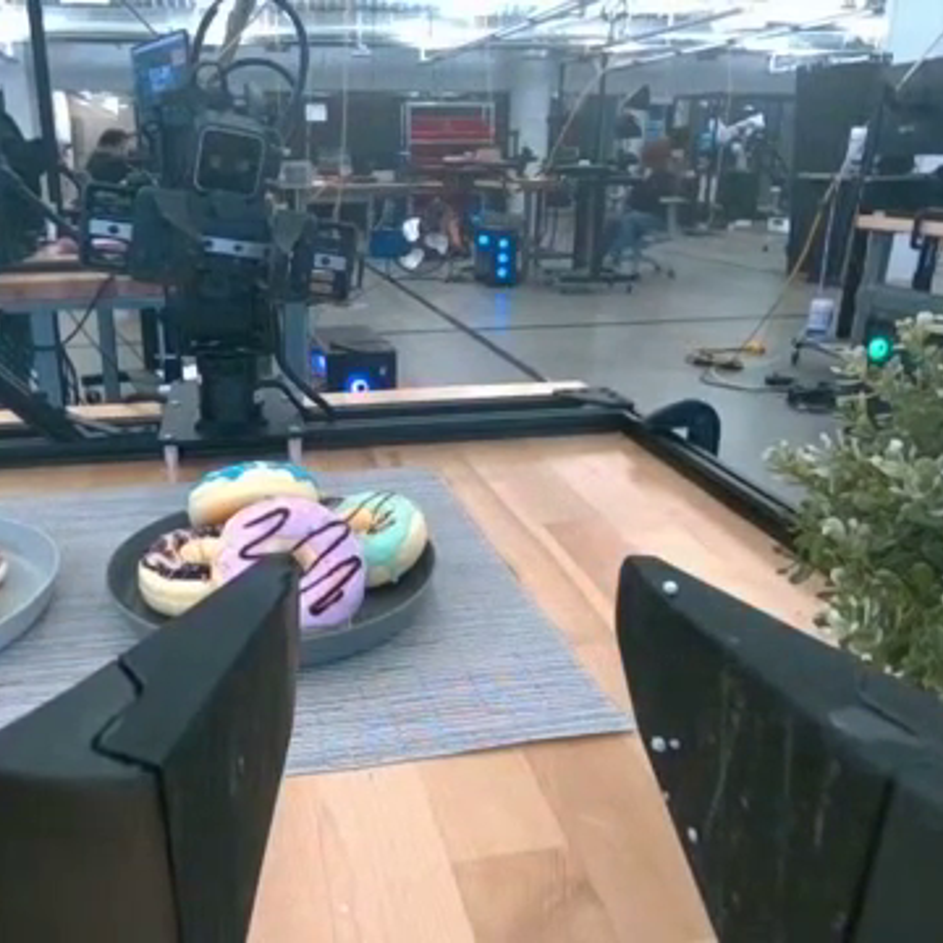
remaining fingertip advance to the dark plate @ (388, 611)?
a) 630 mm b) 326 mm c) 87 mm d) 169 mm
b) 326 mm
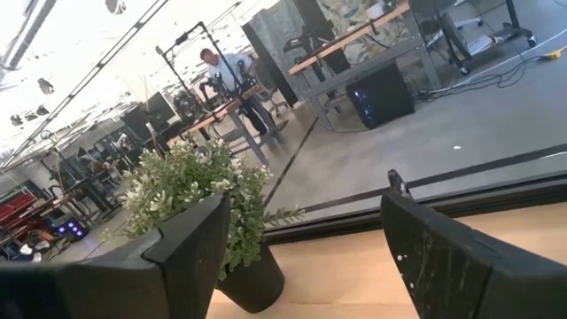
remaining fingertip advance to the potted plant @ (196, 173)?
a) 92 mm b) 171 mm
b) 171 mm
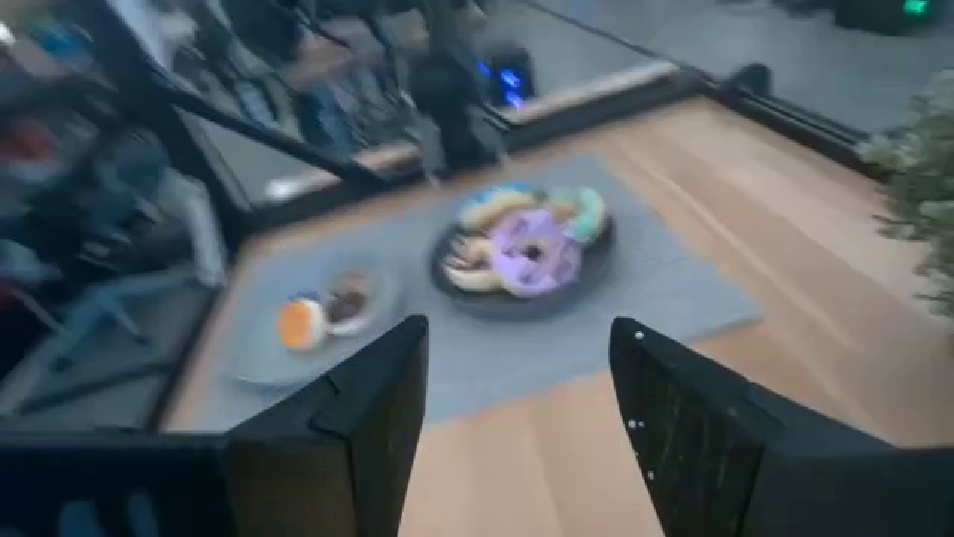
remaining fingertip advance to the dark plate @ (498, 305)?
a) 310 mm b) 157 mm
a) 310 mm
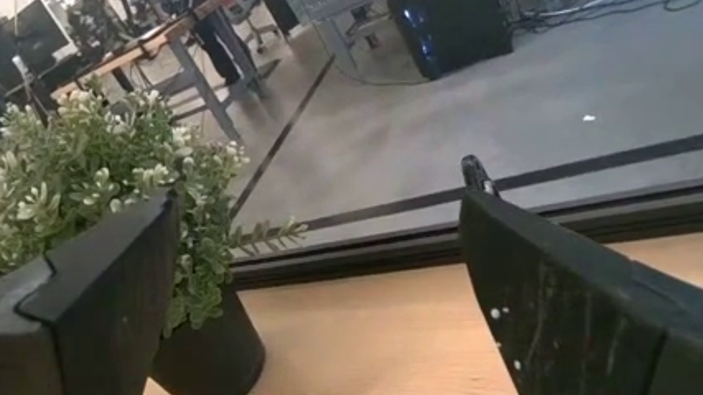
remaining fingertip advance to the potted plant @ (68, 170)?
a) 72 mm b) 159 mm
b) 159 mm
